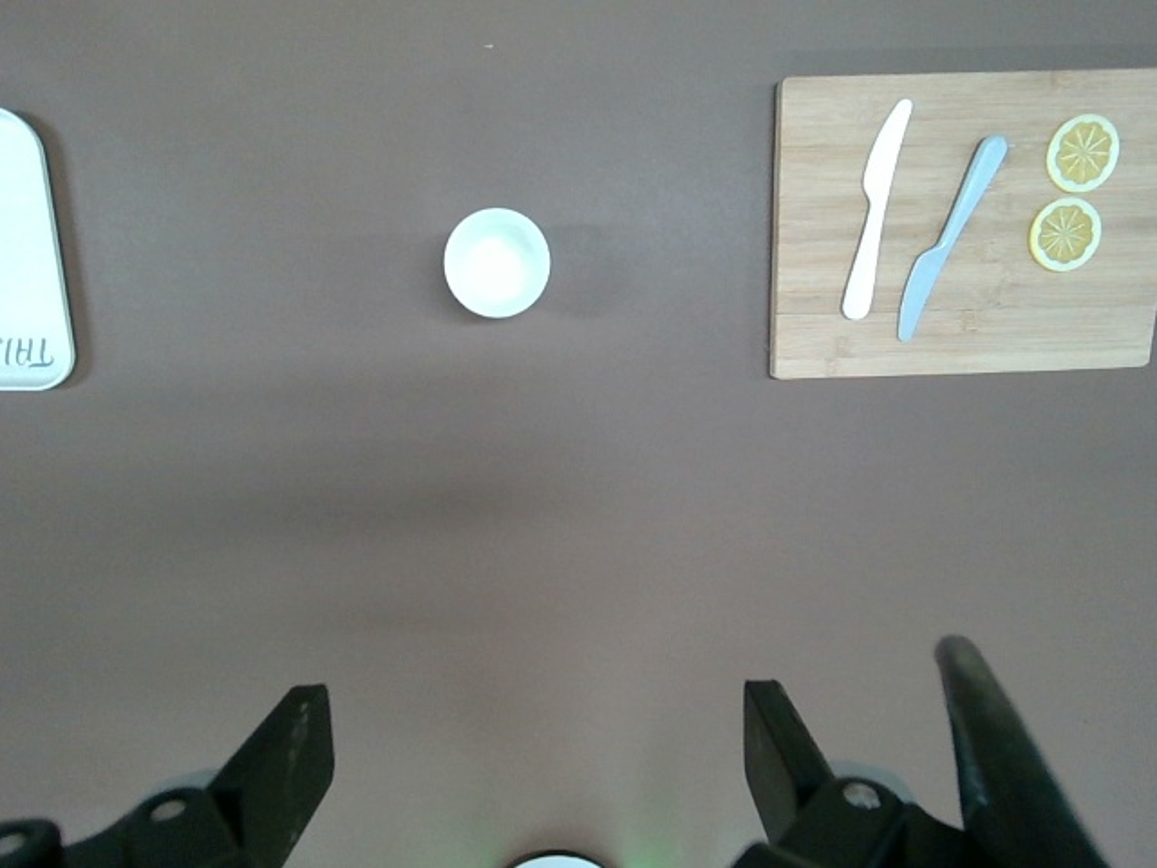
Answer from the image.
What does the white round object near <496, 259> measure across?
about 75mm
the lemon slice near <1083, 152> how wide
about 59mm
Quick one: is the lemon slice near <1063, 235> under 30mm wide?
no
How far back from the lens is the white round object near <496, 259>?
about 518mm
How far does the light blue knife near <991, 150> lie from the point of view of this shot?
about 564mm
